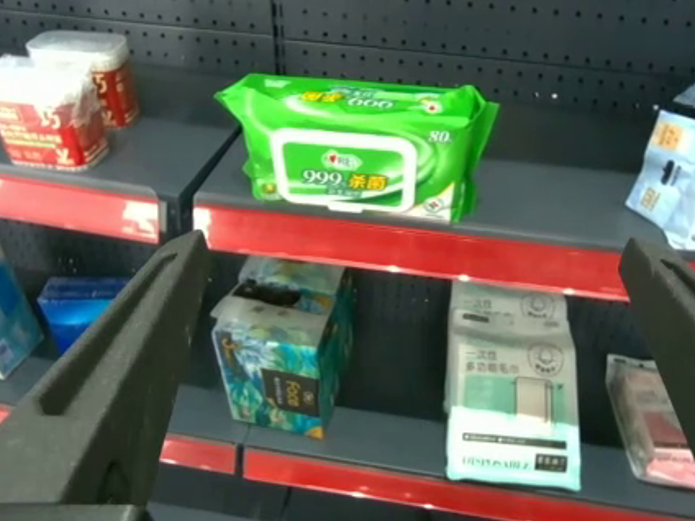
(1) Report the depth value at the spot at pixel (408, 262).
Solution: I'd estimate 0.464 m.
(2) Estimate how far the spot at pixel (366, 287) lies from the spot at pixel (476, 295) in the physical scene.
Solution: Approximately 0.184 m.
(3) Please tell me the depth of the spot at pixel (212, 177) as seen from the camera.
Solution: About 0.504 m from the camera.
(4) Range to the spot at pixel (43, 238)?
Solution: Around 0.909 m.
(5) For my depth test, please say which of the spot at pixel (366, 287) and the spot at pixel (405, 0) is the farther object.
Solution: The more distant is the spot at pixel (366, 287).
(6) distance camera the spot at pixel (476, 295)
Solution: Roughly 0.798 m from the viewpoint.
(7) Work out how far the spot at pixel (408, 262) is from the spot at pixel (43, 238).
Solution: Estimated: 0.708 m.
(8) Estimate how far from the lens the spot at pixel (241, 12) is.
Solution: It's about 0.661 m away.
